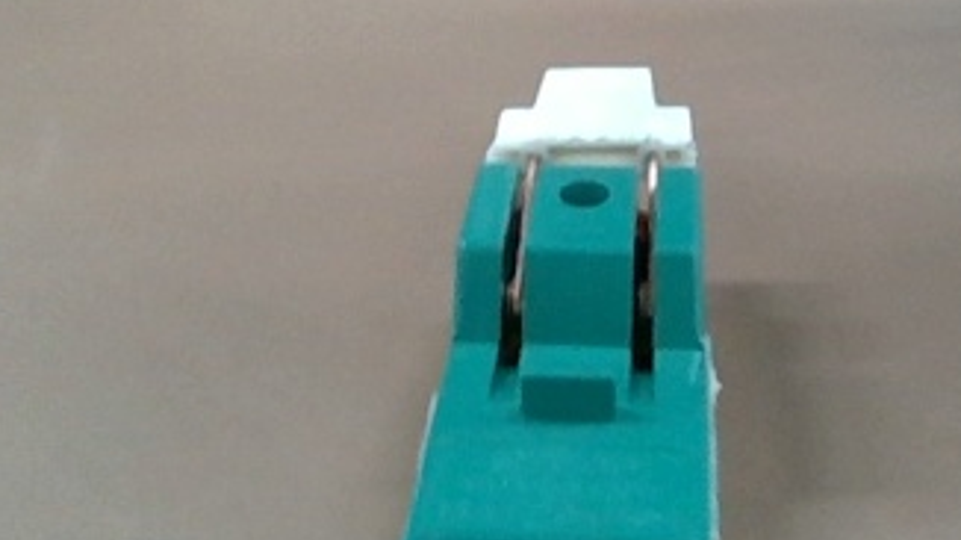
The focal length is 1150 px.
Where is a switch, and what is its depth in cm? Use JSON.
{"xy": [567, 529], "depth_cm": 15.8}
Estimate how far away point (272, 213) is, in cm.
28.6
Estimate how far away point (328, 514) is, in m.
0.20
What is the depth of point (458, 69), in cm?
35.4
